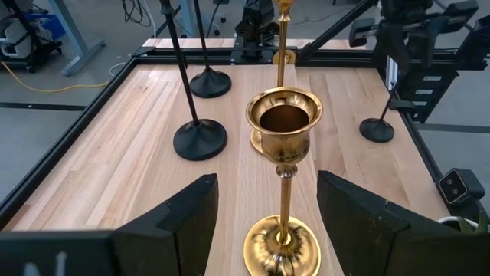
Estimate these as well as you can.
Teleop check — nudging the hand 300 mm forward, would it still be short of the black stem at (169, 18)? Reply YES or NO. NO
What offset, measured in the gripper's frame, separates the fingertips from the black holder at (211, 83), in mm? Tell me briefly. Should be 68 mm left, 6 mm up and 306 mm forward.
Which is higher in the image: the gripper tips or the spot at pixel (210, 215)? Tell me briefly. In the image, the gripper tips appear higher than the spot at pixel (210, 215).
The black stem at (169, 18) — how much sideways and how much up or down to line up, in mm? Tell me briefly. 77 mm left and 82 mm up, roughly.
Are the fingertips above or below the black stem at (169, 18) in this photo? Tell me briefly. In the photo, the fingertips are below the black stem at (169, 18).
